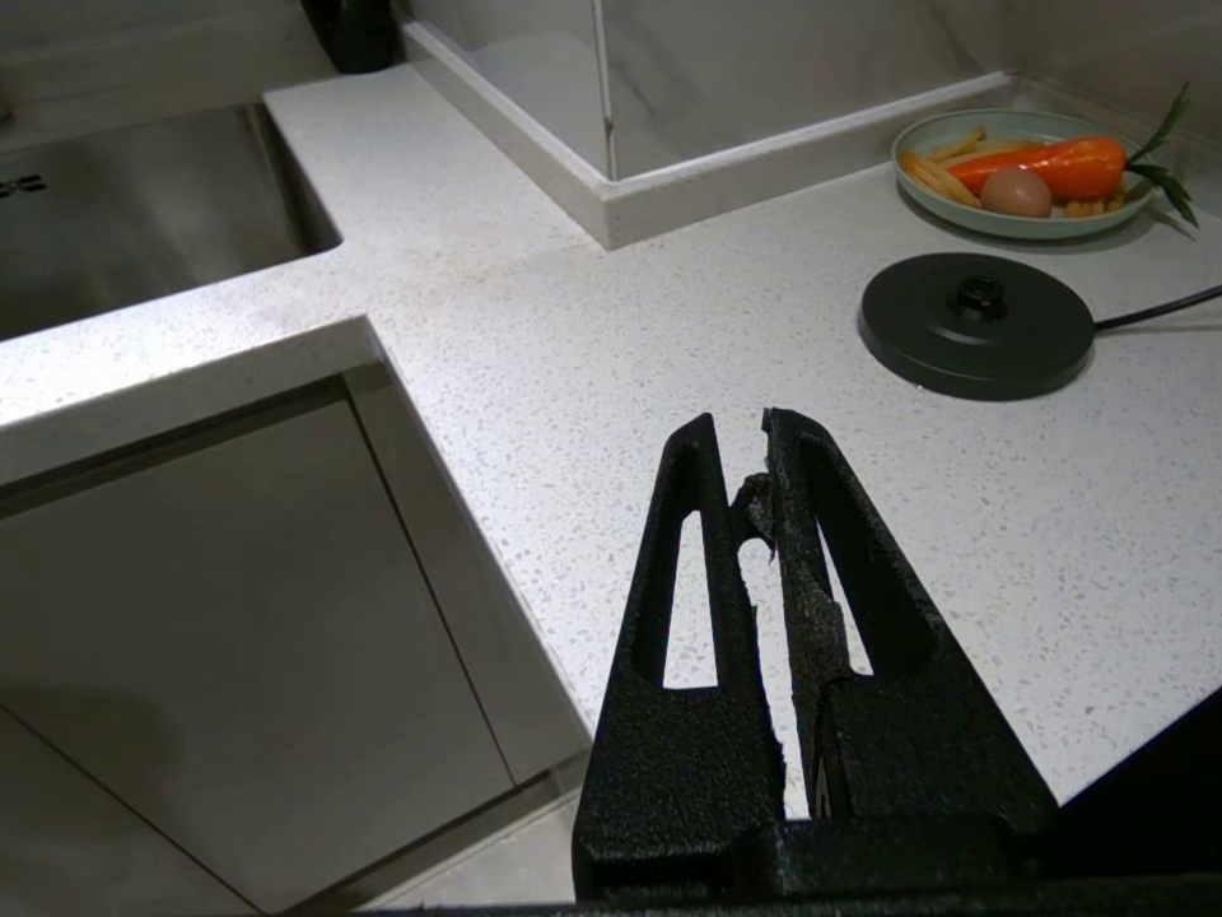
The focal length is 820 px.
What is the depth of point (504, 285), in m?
0.585
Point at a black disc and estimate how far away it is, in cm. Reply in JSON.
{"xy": [976, 326], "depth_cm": 50.5}
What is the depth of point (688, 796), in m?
0.076
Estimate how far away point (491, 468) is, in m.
0.452
